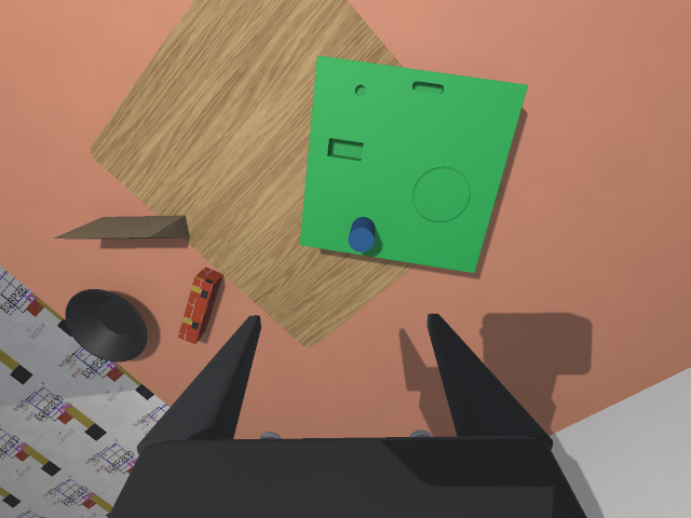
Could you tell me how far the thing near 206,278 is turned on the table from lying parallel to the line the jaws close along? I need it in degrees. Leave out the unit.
67

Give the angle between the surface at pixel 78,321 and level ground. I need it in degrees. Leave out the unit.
44

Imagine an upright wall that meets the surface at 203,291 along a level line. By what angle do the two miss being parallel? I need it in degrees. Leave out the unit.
89

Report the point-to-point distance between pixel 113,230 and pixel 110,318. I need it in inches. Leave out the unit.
7

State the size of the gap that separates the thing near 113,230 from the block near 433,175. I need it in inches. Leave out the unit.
6

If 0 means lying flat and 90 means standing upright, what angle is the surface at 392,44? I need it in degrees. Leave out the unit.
1

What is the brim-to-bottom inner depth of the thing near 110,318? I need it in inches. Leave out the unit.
1

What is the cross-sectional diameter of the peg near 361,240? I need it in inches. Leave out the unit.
1

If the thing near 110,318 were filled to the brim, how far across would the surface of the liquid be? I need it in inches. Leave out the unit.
4

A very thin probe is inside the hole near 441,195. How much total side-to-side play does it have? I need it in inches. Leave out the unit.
2

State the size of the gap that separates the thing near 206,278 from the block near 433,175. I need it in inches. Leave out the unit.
5

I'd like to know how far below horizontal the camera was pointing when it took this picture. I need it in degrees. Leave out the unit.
67

